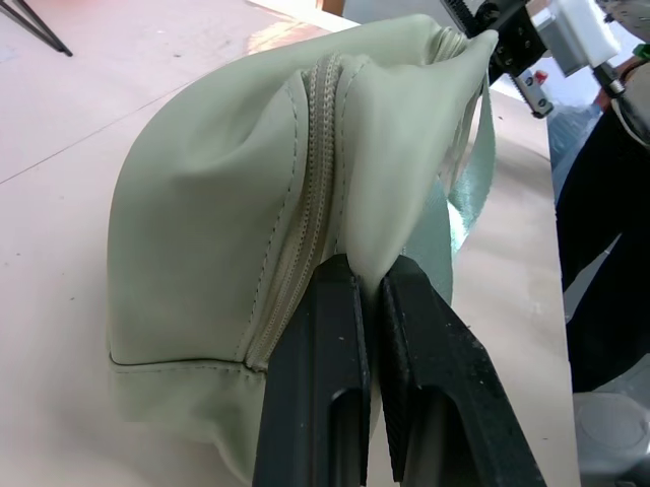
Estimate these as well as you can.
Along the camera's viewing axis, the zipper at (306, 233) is 99 millimeters out.
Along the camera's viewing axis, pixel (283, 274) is 103 millimeters out.
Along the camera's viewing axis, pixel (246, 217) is 98 millimeters out.
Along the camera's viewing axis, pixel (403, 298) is 70 millimeters out.
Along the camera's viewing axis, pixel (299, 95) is 92 millimeters out.
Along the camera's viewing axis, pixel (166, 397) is 127 millimeters out.
